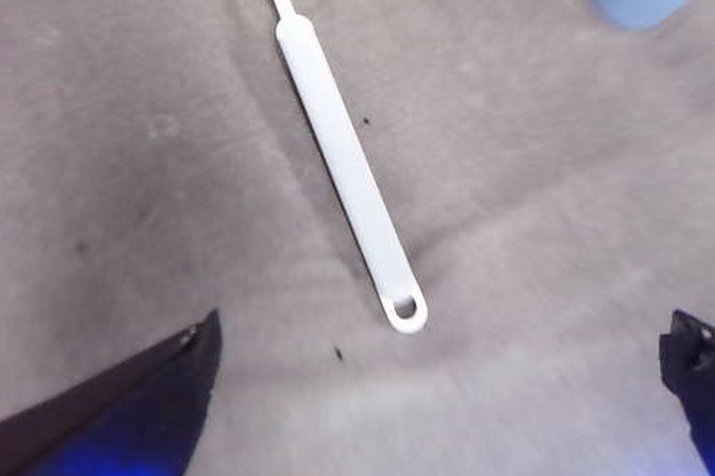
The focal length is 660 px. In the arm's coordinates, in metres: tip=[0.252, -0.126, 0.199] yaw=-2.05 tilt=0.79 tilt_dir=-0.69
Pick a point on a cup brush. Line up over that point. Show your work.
Cup brush: at (341, 151)
Going straight down, the gripper lands at: (364, 438)
Gap right in the picture ≈ -0.019 m
Gap up in the picture ≈ 0.129 m
Picture right, in the arm's axes = (cos(yaw), sin(yaw)) = (cos(-2.05), sin(-2.05)) = (-0.461, -0.887)
Picture up, in the arm's axes = (-sin(yaw), cos(yaw)) = (0.887, -0.461)
Move = gap right · picture right + gap up · picture up = -0.019 · (-0.461, -0.887) + 0.129 · (0.887, -0.461) = (0.123, -0.043) m
New position = tip + move = (0.252, -0.126) + (0.123, -0.043) = (0.375, -0.169) m
Length of the move = √(0.123² + (-0.043)²) = 0.130 m
Already lined up (within 0.02 m)? 0.130 ≥ 0.02, so no
